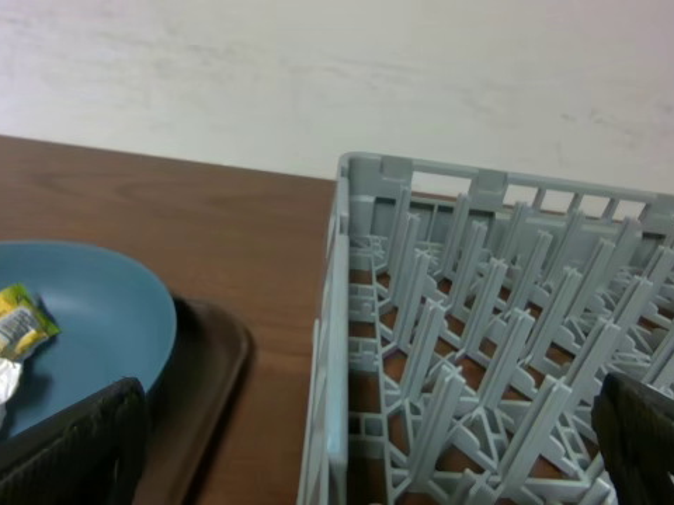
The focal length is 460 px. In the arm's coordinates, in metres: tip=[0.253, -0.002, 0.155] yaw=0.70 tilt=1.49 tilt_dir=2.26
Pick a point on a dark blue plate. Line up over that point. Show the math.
Dark blue plate: pixel (106, 299)
Spot straight below the gripper: below the picture
Gap right in the picture: about -0.166 m
Gap up in the picture: about 0.194 m
Picture right, in the arm's axes = (cos(yaw), sin(yaw)) = (cos(0.70), sin(0.70)) = (0.765, 0.644)
Picture up, in the arm's axes = (-sin(yaw), cos(yaw)) = (-0.644, 0.765)
Move = gap right * picture right + gap up * picture up = -0.166 * (0.765, 0.644) + 0.194 * (-0.644, 0.765) = (-0.252, 0.042) m
Goal = tip + move = (0.253, -0.002) + (-0.252, 0.042) = (0.001, 0.040) m
Distance to move = sqrt((-0.252)^2 + 0.042^2) = 0.255 m
Lined up before the move (within 0.02 m)? 0.255 >= 0.02, so no
